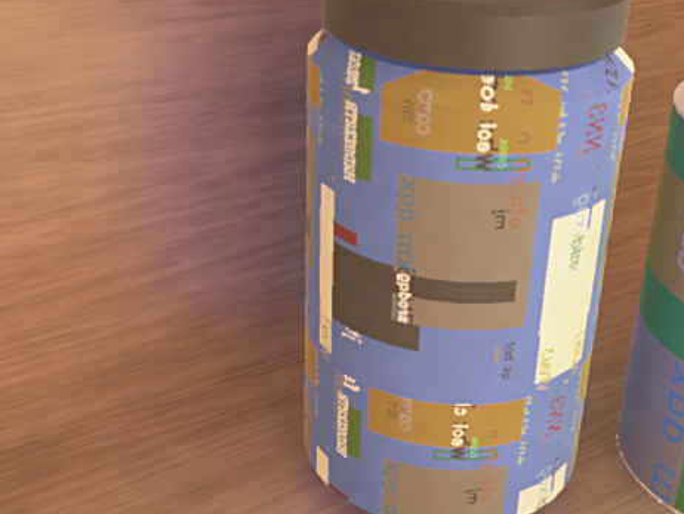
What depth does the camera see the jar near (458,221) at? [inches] About 8.7 inches.
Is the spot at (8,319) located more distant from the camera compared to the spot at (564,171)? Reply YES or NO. YES
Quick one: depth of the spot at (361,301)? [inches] That's 9.5 inches.
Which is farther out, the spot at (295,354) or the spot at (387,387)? The spot at (295,354) is more distant.
